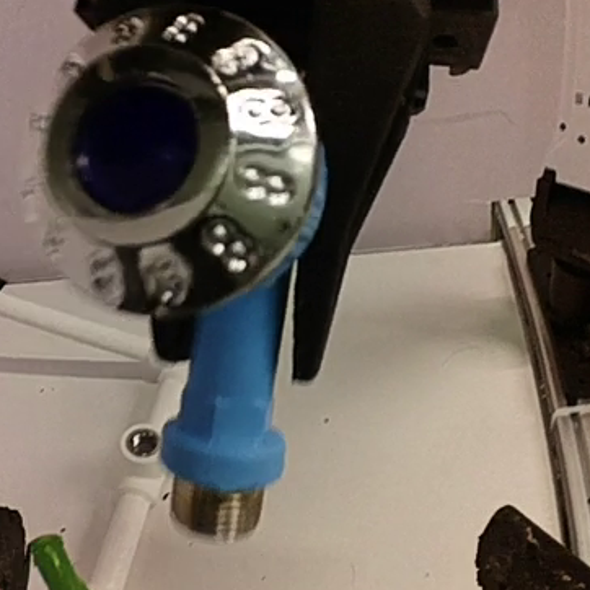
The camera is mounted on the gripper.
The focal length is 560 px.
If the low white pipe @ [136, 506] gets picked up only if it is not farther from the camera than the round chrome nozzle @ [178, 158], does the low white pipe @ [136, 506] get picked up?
no
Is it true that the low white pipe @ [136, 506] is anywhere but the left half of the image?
no
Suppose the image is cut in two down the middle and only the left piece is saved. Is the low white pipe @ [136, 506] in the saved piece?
yes
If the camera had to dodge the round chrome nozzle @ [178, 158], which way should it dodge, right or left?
right
